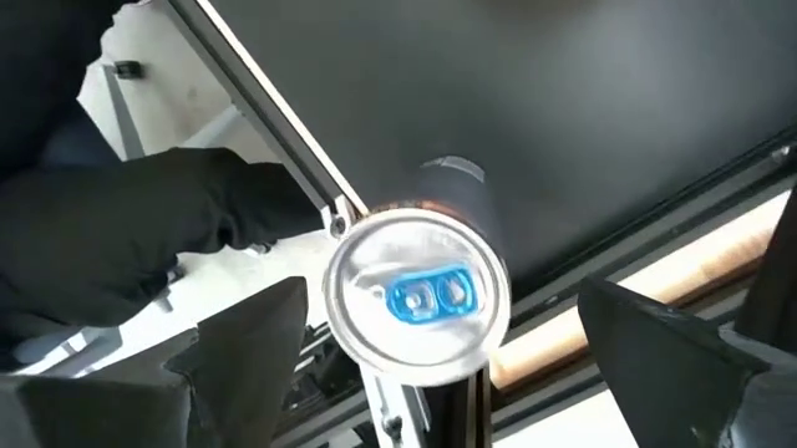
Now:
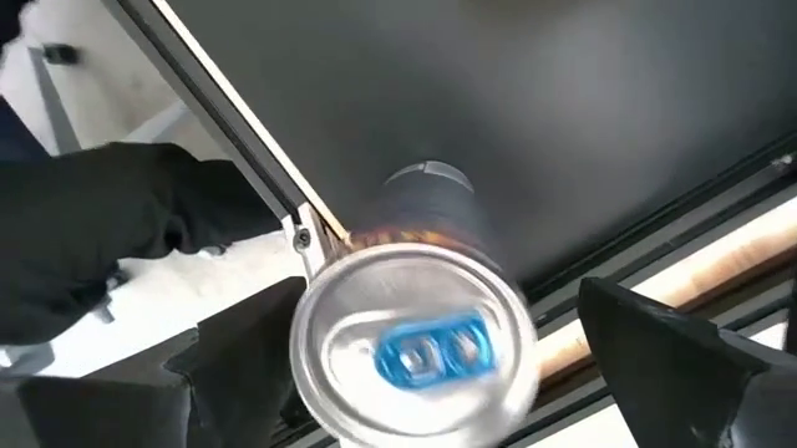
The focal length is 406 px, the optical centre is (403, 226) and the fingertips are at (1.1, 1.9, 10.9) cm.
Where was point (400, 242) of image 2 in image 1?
[404, 208]
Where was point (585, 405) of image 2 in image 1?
[583, 388]
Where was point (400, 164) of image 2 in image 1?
[422, 160]
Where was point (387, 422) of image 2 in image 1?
[395, 352]
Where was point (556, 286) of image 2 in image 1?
[560, 273]
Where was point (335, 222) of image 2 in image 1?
[365, 210]
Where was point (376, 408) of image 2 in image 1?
[387, 341]
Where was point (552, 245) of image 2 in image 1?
[559, 235]
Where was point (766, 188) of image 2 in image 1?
[767, 178]
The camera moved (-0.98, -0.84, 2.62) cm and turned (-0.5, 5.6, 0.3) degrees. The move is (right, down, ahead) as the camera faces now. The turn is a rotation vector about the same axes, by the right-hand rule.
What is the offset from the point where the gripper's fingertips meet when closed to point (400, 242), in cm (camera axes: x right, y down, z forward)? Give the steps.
Same point in image 1: (404, 208)
Lens distortion: small
Without the rotation = (404, 208) rotated by (0.5, -5.6, -0.3) degrees = (364, 204)
Disparity in y = 204 - 242 = -38 px
Pixels from centre = 204 - 226 = -22 px
Depth = (focal length * move down - pixels from centre * move ahead) / disparity = (406 * (-0.84) - (-22) * 2.62) / (-38) = (-341.04 - (-57.64)) / (-38) = -283.4 / (-38) = 7.5 cm
Right of the camera = (x - centre x) * depth / focal length = (400 - 403) * 7.5 / 406 = -0.1 cm
Down from the camera = (y - centre y) * depth / focal length = (242 - 226) * 7.5 / 406 = 0.3 cm
From the fingertips = (right, down, depth) - fingertips = (-0.1, 0.3, 7.5) - (1.1, 1.9, 10.9) = (-1.2, -1.6, -3.4) cm
Between the fingers? no
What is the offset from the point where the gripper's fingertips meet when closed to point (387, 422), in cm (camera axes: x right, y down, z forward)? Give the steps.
Same point in image 1: (395, 352)
Lens distortion: small
Without the rotation = (395, 352) rotated by (0.5, -5.6, -0.3) degrees = (356, 349)
Disparity in y = 349 - 422 = -73 px
Pixels from centre = 349 - 226 = 123 px
Depth = (focal length * move down - pixels from centre * move ahead) / disparity = (406 * (-0.84) - 123 * 2.62) / (-73) = (-341.04 - 322.26) / (-73) = -663.3 / (-73) = 9.1 cm
Right of the camera = (x - centre x) * depth / focal length = (387 - 403) * 9.1 / 406 = -0.4 cm
Down from the camera = (y - centre y) * depth / focal length = (422 - 226) * 9.1 / 406 = 4.4 cm
From the fingertips = (right, down, depth) - fingertips = (-0.4, 4.4, 9.1) - (1.1, 1.9, 10.9) = (-1.5, 2.5, -1.8) cm
Between the fingers? maybe
